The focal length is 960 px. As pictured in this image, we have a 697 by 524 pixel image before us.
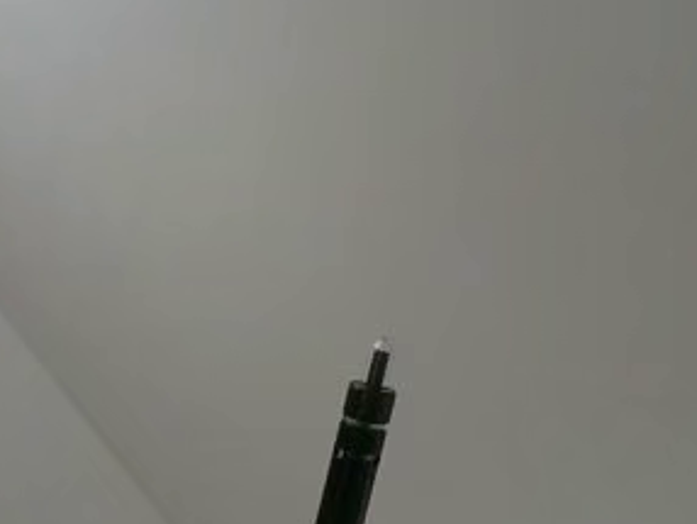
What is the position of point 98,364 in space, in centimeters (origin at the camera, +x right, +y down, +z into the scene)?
(-20.9, 8.8, 84.8)

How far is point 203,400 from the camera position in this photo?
0.736 metres

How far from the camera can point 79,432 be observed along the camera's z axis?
0.942m

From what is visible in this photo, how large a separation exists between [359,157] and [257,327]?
19.0 centimetres

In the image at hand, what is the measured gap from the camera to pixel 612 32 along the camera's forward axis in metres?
0.331

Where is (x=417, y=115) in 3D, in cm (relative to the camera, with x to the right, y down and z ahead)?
(3.1, -6.3, 42.2)

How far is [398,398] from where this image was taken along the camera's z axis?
54.4cm

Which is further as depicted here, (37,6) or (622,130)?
(37,6)

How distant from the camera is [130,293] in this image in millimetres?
724

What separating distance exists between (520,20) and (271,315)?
11.42 inches

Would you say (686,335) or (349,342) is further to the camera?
(349,342)

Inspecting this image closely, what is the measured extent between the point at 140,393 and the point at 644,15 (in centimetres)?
59.8

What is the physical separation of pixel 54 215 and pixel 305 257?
28.2 cm

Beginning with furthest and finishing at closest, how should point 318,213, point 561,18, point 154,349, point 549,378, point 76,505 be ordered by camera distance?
point 76,505 > point 154,349 > point 318,213 > point 549,378 > point 561,18

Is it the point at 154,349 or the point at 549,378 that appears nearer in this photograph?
the point at 549,378

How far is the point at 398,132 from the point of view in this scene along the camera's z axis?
437 mm

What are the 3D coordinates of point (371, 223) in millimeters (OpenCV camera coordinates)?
(12, -19, 481)

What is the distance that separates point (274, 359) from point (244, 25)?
0.230 m

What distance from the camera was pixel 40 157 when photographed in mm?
706

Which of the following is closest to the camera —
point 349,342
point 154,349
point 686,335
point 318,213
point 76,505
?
point 686,335

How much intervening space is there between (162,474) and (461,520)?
1.299 feet

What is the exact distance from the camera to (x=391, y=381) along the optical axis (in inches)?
21.31

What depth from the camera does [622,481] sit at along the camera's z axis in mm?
446
